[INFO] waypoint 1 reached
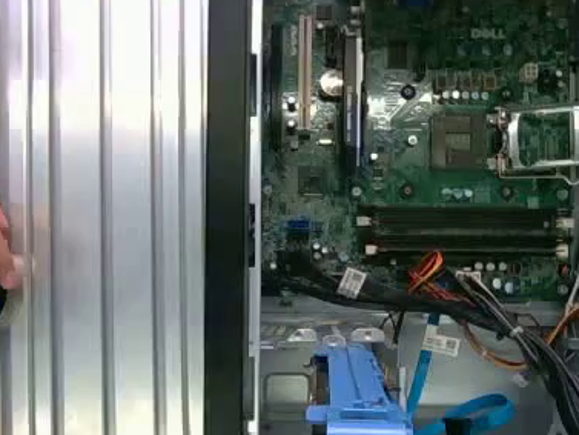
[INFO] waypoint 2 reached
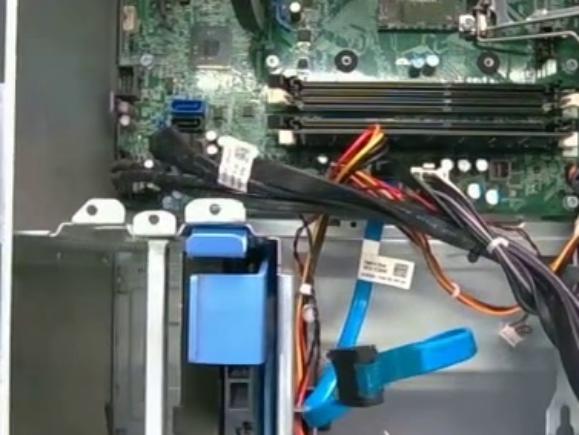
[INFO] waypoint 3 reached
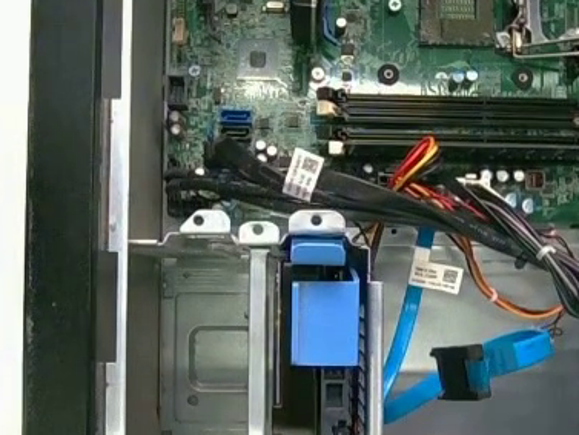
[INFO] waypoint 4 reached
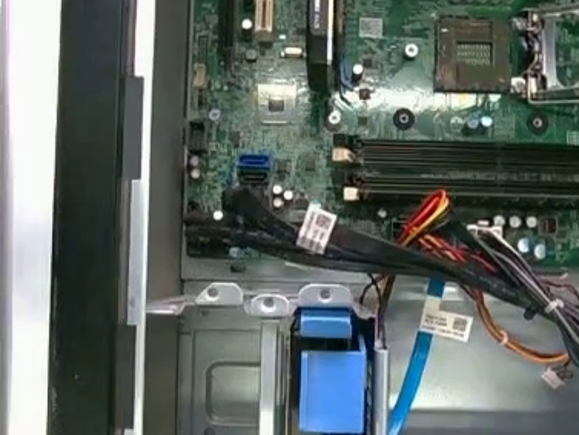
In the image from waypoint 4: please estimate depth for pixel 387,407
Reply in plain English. Looks like 20 centimetres.
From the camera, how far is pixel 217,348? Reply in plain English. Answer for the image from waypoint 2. 18 centimetres or so.
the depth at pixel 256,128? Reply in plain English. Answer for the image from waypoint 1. Roughly 31 centimetres.
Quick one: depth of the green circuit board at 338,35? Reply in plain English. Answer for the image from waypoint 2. It's 33 centimetres away.
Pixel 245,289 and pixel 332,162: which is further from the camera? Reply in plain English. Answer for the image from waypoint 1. Pixel 332,162 is more distant.
